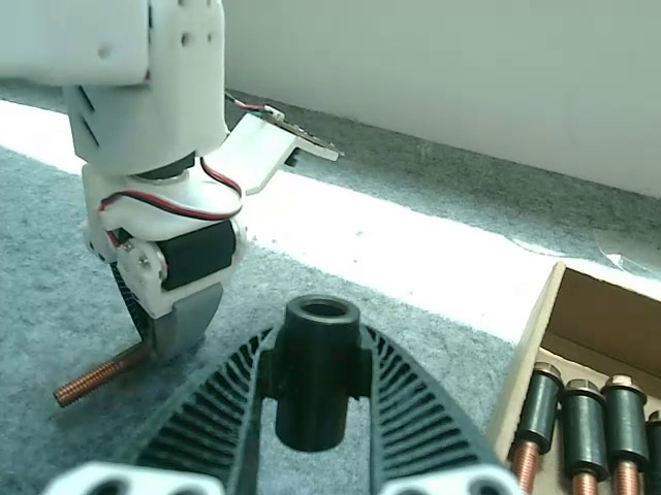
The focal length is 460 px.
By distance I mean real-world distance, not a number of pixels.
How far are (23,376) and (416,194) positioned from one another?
0.293m

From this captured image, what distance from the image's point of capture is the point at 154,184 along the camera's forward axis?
180mm

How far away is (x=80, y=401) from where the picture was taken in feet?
0.731

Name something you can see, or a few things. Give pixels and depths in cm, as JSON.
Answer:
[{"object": "wall", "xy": [465, 72], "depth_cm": 42.2}, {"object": "black sleeve", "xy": [315, 372], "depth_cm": 11.6}]

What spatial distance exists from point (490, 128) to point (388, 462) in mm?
412

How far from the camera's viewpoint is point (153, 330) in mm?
220

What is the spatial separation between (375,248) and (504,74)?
0.209 meters

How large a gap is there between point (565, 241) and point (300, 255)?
0.665 ft

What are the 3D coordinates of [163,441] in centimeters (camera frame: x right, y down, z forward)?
(-3.1, 3.4, 8.1)

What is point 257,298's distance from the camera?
0.930 feet

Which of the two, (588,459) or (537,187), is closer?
(588,459)

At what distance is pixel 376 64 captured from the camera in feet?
1.475

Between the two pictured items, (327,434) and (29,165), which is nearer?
(327,434)

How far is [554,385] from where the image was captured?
0.232 metres

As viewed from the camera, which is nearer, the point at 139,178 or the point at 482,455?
the point at 482,455

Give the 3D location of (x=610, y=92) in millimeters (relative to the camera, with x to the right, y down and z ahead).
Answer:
(221, -129, 385)

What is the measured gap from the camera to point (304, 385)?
0.117m

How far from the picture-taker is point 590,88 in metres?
0.389
